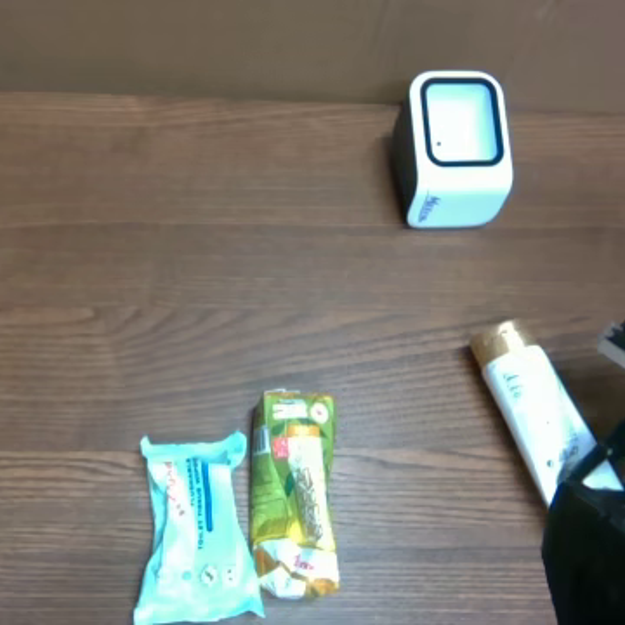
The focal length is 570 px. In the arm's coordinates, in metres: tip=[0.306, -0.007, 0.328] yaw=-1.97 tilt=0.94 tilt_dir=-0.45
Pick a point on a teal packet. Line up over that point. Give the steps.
Teal packet: pixel (198, 589)
Where the gripper would land: (198, 582)
Gap right in the picture ≈ 0.000 m
Gap up in the picture ≈ -0.004 m
Picture right, in the arm's axes = (cos(yaw), sin(yaw)) = (cos(-1.97), sin(-1.97)) = (-0.389, -0.921)
Picture up, in the arm's axes = (-sin(yaw), cos(yaw)) = (0.921, -0.389)
Move = gap right × picture right + gap up × picture up = 0.000 × (-0.389, -0.921) + (-0.004) × (0.921, -0.389) = (-0.004, 0.002) m
New position = tip + move = (0.306, -0.007) + (-0.004, 0.002) = (0.302, -0.005) m
Length of the move = √((-0.004)² + 0.002²) = 0.004 m
Already lined up (within 0.02 m)? 0.004 < 0.02, so yes
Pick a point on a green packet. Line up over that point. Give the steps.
Green packet: pixel (296, 417)
Where the gripper would land: (198, 582)
Gap right in the picture ≈ 0.063 m
Gap up in the picture ≈ 0.106 m
Picture right, in the arm's axes = (cos(yaw), sin(yaw)) = (cos(-1.97), sin(-1.97)) = (-0.389, -0.921)
Picture up, in the arm's axes = (-sin(yaw), cos(yaw)) = (0.921, -0.389)
Move = gap right × picture right + gap up × picture up = 0.063 × (-0.389, -0.921) + 0.106 × (0.921, -0.389) = (0.073, -0.099) m
New position = tip + move = (0.306, -0.007) + (0.073, -0.099) = (0.379, -0.106) m
Length of the move = √(0.073² + (-0.099)²) = 0.123 m
Already lined up (within 0.02 m)? 0.123 ≥ 0.02, so no
